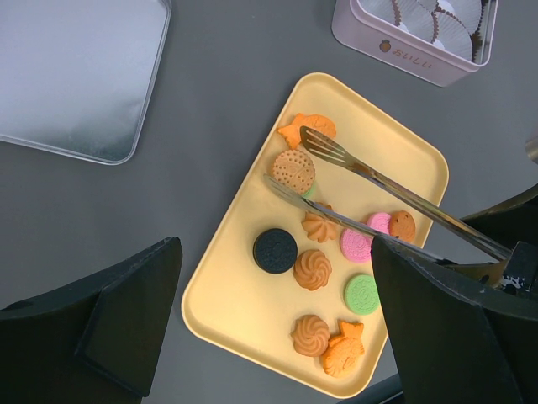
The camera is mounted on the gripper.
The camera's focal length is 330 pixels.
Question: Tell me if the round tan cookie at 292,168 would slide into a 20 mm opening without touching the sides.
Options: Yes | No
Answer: No

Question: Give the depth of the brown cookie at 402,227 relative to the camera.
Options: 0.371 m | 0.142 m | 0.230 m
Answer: 0.371 m

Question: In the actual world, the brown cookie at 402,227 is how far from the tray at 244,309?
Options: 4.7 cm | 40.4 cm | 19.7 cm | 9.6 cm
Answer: 19.7 cm

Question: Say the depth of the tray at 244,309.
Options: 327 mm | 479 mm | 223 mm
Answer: 327 mm

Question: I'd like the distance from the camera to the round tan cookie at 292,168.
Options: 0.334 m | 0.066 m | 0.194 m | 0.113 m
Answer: 0.334 m

